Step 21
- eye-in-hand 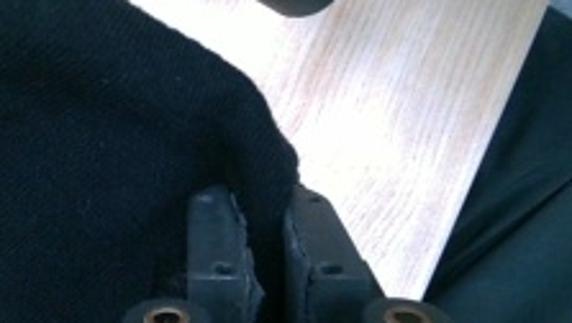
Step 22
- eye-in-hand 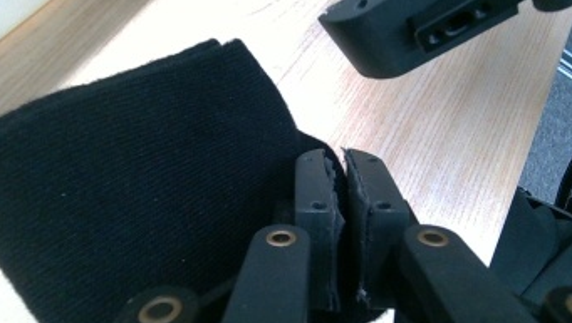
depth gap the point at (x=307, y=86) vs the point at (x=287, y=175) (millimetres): 42
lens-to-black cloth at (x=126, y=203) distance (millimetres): 80
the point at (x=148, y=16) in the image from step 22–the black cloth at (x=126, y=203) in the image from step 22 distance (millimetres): 89
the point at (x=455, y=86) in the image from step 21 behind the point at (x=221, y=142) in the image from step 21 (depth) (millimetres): 69
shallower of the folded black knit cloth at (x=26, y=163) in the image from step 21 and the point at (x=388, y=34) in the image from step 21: folded black knit cloth at (x=26, y=163) in the image from step 21
